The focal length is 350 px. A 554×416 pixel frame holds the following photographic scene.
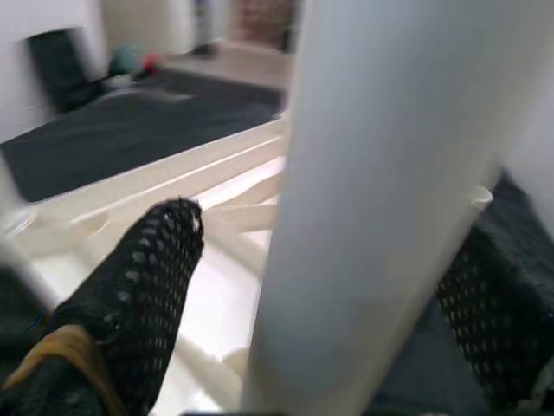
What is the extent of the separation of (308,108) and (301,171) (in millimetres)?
12

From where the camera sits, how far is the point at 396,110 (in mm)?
56

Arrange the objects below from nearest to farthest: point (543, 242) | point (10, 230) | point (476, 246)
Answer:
point (476, 246) → point (10, 230) → point (543, 242)

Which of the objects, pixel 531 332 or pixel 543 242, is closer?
pixel 531 332

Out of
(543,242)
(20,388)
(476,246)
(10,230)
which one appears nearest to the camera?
(20,388)

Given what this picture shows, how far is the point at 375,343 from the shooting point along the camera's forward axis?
78 mm

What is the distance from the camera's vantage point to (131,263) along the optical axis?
0.210ft

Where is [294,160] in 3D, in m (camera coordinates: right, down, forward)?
(0.003, -0.008, 0.068)

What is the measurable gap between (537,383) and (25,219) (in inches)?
15.39

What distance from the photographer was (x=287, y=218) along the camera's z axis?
0.071 metres

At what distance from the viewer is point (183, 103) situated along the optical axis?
30.28 inches

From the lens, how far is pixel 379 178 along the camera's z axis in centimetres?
6.2

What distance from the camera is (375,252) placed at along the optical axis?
6.6cm

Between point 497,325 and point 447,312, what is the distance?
0.050 ft

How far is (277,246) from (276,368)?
0.033 m

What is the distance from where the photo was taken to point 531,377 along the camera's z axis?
61mm

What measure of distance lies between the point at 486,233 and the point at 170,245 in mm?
68

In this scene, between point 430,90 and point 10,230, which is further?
point 10,230

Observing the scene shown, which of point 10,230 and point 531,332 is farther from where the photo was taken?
point 10,230

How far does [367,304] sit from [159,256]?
0.144 ft

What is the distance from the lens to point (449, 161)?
59mm

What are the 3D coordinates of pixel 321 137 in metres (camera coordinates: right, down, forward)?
(0.008, -0.012, 0.063)

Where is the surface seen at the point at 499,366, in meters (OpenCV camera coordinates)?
(0.042, 0.031, 0.066)
